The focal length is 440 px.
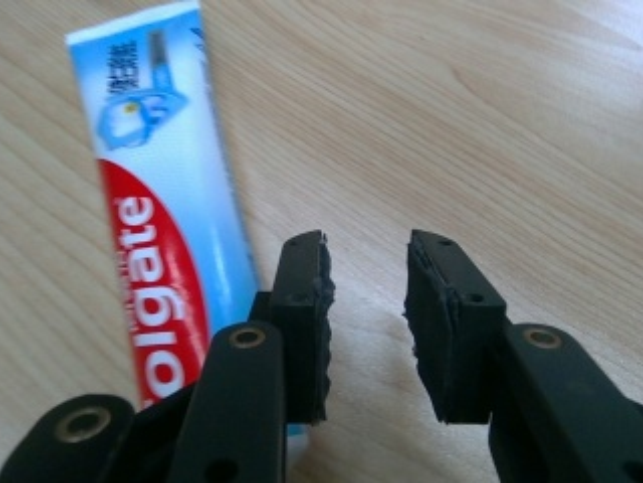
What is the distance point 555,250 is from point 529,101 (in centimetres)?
6.2

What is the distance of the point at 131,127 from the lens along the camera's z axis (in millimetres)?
144

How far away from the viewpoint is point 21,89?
0.19 m

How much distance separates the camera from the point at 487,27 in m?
0.18

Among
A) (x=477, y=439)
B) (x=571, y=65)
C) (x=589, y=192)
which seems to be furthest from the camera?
(x=571, y=65)

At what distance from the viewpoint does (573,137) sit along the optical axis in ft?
0.52

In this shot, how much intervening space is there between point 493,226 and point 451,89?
0.199ft

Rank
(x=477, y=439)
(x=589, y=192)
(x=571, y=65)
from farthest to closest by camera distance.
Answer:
(x=571, y=65) → (x=589, y=192) → (x=477, y=439)

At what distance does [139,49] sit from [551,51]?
166 mm

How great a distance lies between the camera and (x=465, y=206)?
152 millimetres

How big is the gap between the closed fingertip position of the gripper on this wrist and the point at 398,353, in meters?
0.04

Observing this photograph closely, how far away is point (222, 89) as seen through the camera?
0.18m

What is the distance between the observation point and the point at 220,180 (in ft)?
0.46

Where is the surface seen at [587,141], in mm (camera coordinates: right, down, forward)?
(98, -37, 158)

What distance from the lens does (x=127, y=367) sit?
0.14 metres

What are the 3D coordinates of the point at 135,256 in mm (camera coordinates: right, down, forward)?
(-53, 4, 125)

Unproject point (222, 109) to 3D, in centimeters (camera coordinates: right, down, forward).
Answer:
(-4.0, -5.4, 17.8)

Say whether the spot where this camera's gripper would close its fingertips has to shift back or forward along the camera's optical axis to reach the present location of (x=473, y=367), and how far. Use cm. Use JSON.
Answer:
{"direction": "back", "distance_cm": 3.7}

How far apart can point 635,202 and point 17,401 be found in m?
0.21

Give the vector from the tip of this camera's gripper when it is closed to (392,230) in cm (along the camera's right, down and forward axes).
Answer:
(1.4, -1.0, 3.8)

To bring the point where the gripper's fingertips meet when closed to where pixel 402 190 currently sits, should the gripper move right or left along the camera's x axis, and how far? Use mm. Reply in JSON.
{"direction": "right", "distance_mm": 19}

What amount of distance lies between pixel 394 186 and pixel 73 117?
0.14m

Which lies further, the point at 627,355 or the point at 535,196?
the point at 535,196

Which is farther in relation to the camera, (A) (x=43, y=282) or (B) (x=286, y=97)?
(B) (x=286, y=97)

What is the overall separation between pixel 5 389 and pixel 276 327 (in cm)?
12.1

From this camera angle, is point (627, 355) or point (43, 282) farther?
point (43, 282)

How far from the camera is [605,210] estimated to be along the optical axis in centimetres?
14.7
